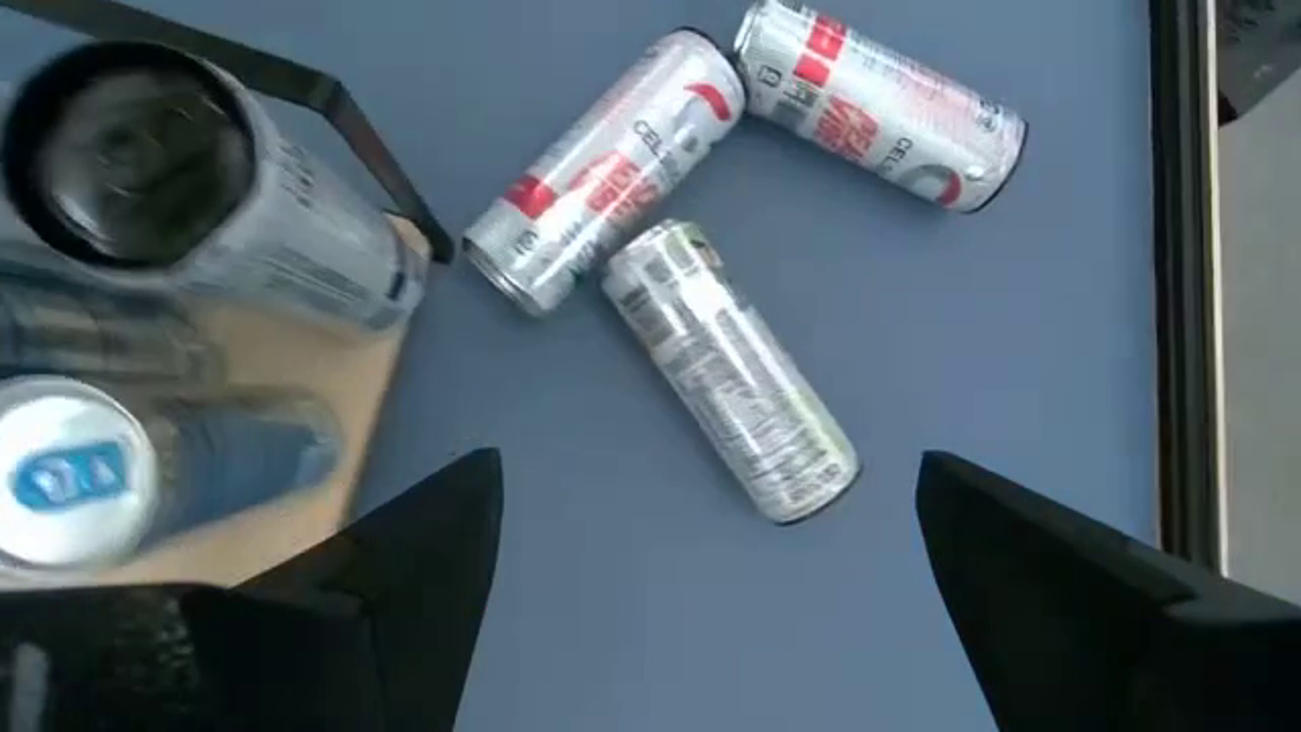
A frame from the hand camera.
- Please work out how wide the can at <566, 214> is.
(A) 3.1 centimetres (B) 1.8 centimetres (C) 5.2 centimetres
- C
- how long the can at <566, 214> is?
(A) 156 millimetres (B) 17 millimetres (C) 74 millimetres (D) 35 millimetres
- A
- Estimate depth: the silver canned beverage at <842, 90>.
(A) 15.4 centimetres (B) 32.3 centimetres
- B
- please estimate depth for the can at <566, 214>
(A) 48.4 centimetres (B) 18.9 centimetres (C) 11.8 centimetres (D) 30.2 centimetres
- D
